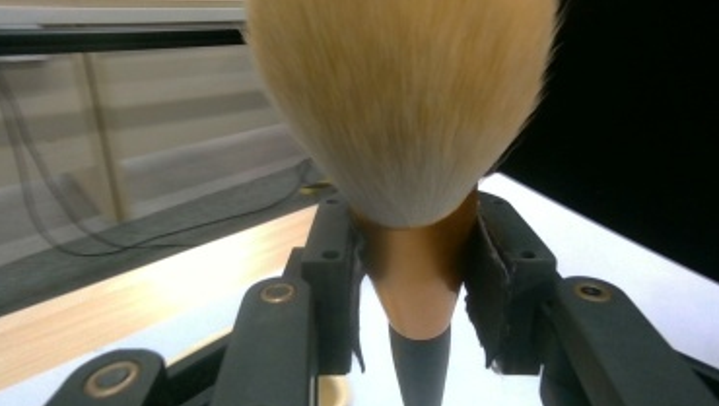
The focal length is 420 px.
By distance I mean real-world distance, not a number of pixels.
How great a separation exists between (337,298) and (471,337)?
0.363 metres

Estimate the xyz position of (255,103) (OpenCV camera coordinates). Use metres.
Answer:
(-0.397, -0.380, 1.622)

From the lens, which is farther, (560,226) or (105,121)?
(105,121)

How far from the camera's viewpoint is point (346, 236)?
84 millimetres

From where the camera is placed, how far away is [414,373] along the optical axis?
0.391 feet

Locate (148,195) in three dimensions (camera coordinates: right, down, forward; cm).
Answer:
(-74.3, -2.8, 150.4)

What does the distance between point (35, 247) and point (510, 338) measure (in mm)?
1575

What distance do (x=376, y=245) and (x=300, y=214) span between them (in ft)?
1.588

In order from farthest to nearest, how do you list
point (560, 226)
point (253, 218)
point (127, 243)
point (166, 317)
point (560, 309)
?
point (253, 218) → point (127, 243) → point (560, 226) → point (166, 317) → point (560, 309)

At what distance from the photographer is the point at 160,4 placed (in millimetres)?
1143

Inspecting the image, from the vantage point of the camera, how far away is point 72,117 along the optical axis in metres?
1.194

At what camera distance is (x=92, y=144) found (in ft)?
4.162

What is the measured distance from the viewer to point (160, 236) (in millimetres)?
1429

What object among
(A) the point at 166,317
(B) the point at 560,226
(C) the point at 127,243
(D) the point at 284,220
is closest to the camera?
(A) the point at 166,317

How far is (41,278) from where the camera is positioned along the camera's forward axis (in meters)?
1.213

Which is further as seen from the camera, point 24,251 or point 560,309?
point 24,251

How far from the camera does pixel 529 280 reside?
0.072 m

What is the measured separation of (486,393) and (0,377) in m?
0.385

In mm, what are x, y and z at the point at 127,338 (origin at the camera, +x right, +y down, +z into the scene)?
(-191, 112, 353)

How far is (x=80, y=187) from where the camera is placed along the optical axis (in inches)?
51.49

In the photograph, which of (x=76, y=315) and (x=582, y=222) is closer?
(x=76, y=315)

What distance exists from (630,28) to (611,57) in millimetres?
71

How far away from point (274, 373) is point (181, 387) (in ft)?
0.067
